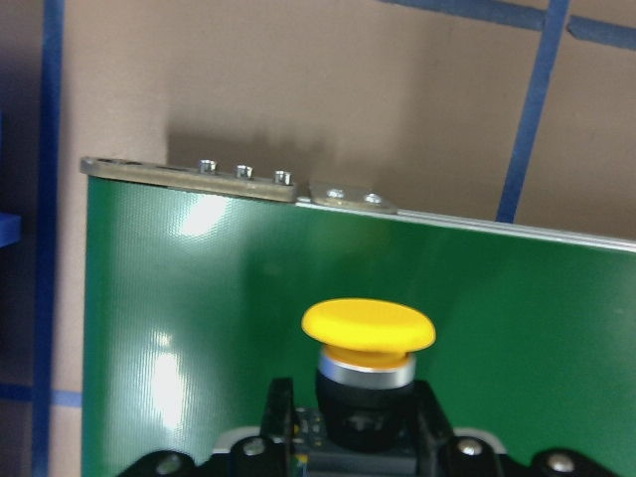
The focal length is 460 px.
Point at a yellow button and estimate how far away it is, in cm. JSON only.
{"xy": [374, 327], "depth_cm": 14.0}
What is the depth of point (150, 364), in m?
0.183
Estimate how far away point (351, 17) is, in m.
0.223
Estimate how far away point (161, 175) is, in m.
0.167
